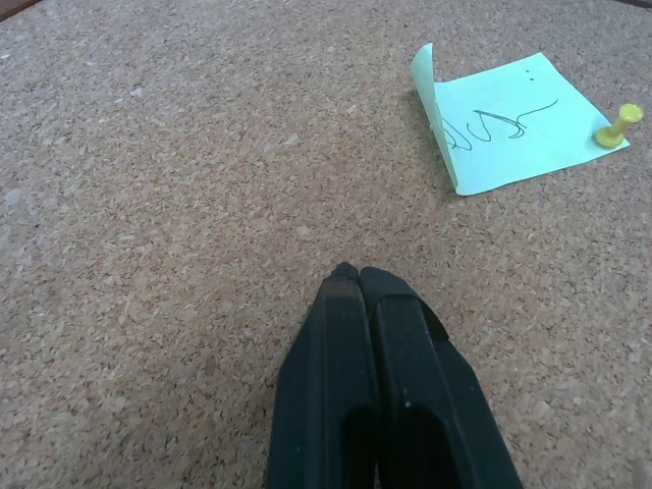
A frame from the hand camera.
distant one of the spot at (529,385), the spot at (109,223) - the spot at (109,223)
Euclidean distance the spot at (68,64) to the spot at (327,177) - 11.5 centimeters
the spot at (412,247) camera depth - 11.3 centimeters
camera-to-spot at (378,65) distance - 15.5 centimeters
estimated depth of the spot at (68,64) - 15.2 centimeters
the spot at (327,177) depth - 12.5 centimeters
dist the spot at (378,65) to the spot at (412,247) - 8.3 centimeters
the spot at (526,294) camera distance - 10.6 centimeters
